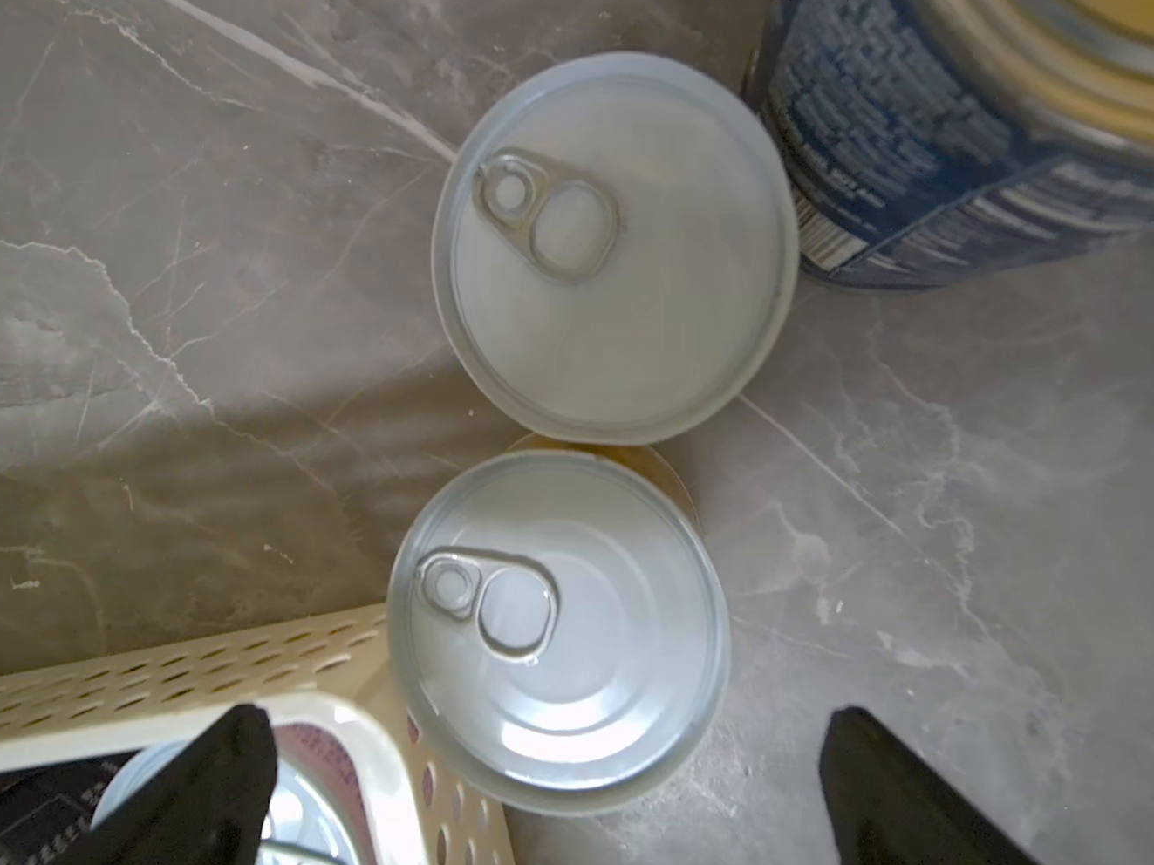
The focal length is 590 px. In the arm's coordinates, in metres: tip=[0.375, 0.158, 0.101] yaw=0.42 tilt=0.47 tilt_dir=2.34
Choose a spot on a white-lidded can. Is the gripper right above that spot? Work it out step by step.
White-lidded can: at (556, 608)
Spot straight below the gripper: (565, 642)
Offset right in the image ≈ -0.002 m
Offset up in the image ≈ 0.008 m
Image right, in the arm's axes = (cos(yaw), sin(yaw)) = (cos(0.42), sin(0.42)) = (0.913, 0.408)
Image up, in the arm's axes = (-sin(yaw), cos(yaw)) = (-0.408, 0.913)
Move = offset right × image right + offset up × image up = -0.002 × (0.913, 0.408) + 0.008 × (-0.408, 0.913) = (-0.005, 0.006) m
Goal = tip + move = (0.375, 0.158) + (-0.005, 0.006) = (0.370, 0.164) m
Distance to move = √((-0.005)² + 0.006²) = 0.008 m
Lined up (within 0.02 m)? 0.008 < 0.02, so yes
